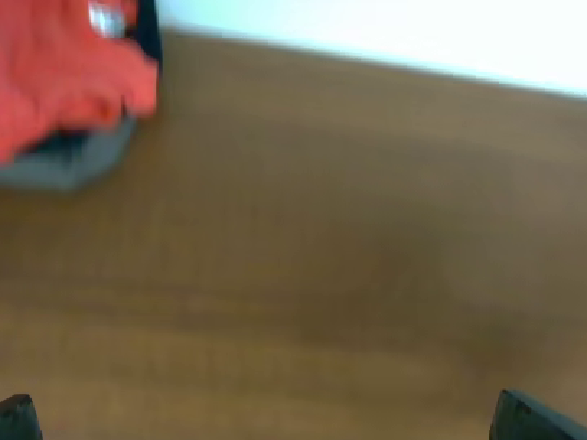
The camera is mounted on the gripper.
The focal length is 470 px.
The lateral and vertical move bringing the gripper in line with the red cloth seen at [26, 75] is 22.3 centimeters left and 3.0 centimeters up.
The axial distance from the jaws to the red cloth is 38.0 centimeters.
